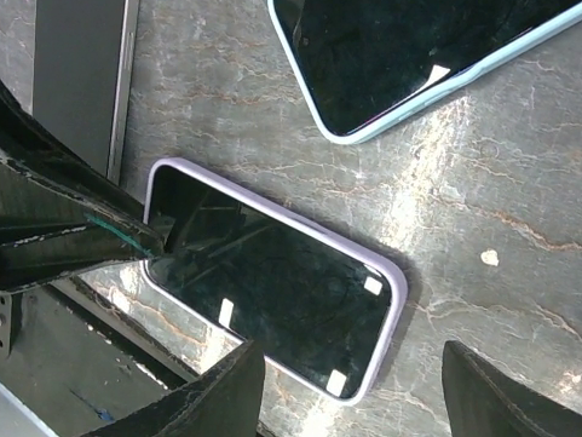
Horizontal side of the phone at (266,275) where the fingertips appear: right
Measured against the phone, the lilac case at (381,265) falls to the right in the image.
